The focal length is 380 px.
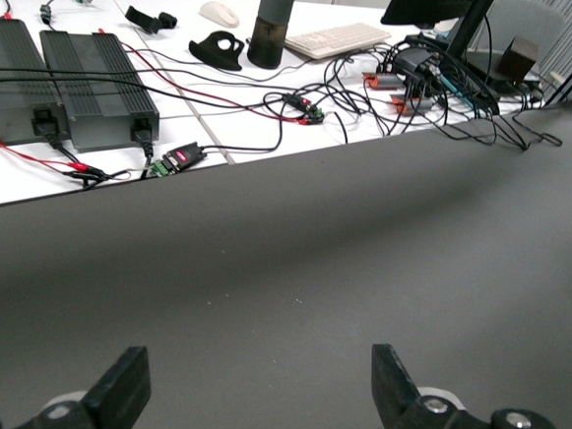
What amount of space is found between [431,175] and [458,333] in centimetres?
34.1

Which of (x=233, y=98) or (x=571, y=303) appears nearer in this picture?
(x=571, y=303)

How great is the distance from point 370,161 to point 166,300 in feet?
1.498

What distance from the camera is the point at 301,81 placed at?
87.6cm

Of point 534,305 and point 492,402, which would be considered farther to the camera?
point 534,305

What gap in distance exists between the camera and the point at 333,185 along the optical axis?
632mm

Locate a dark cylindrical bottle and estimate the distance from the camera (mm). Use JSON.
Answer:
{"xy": [273, 25], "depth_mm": 815}

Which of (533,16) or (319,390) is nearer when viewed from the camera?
(319,390)

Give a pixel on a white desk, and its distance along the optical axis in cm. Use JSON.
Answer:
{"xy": [214, 113], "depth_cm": 69.3}

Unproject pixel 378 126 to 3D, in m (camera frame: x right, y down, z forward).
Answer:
(0.199, -0.189, 0.825)

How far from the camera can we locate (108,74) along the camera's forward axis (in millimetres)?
584

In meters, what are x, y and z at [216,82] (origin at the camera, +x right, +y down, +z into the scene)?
(-0.140, -0.265, 0.770)

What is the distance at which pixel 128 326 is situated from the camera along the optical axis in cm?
38.2

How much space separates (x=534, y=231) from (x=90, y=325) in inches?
28.94

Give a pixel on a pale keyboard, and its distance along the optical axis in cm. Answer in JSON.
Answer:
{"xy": [347, 39], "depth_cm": 108.0}

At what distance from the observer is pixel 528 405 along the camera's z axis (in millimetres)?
442

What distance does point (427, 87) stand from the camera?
947 mm

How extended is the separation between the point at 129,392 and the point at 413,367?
38.6cm

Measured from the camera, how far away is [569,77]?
1.178 meters

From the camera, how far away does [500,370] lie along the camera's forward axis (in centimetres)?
46.7
